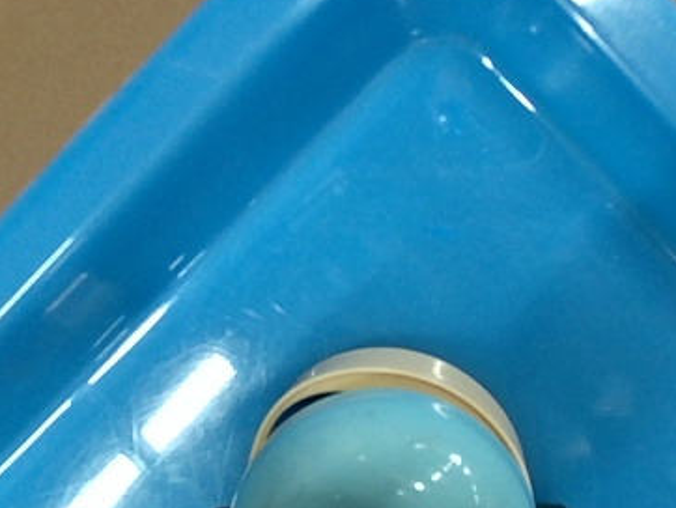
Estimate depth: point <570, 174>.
Around 14.4 centimetres.
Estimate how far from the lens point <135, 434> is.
16.6 centimetres.
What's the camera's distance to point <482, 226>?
The camera is 14.9 centimetres from point <482, 226>.
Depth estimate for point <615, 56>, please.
Estimated at 11.5 centimetres.
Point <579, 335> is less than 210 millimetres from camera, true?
Yes
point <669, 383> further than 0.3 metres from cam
No
